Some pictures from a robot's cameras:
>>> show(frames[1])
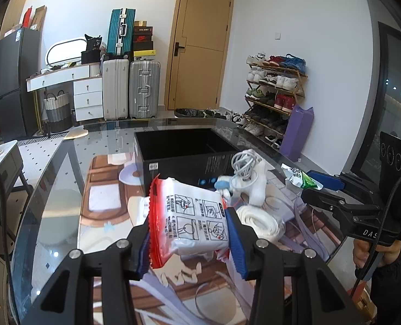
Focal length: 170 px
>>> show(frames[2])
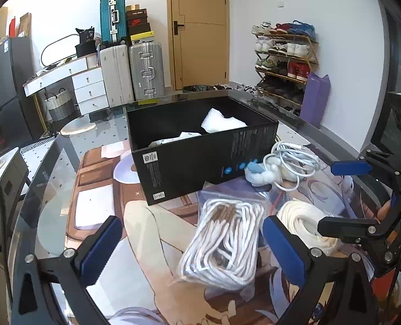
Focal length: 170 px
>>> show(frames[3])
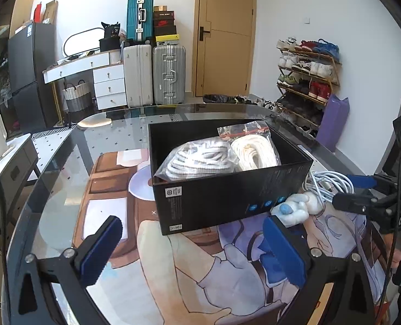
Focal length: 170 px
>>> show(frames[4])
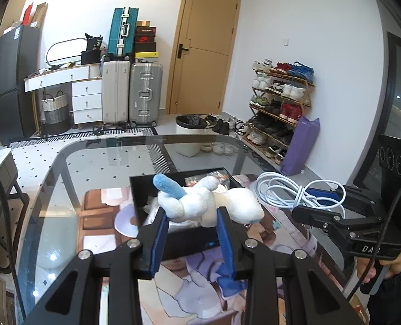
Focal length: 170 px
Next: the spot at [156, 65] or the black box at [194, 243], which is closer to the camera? black box at [194, 243]
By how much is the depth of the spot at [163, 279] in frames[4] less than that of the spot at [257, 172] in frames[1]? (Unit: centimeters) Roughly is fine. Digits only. 8
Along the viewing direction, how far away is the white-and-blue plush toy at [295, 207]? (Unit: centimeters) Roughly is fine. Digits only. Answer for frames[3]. 16
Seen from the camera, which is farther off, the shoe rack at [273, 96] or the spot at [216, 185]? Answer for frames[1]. shoe rack at [273, 96]
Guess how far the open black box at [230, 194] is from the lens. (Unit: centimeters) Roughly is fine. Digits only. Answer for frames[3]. 15
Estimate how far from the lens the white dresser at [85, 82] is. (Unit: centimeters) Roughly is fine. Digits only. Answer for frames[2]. 131
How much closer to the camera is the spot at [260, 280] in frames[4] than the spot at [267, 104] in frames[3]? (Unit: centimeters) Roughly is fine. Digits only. 185
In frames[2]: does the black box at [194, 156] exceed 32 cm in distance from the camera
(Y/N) N
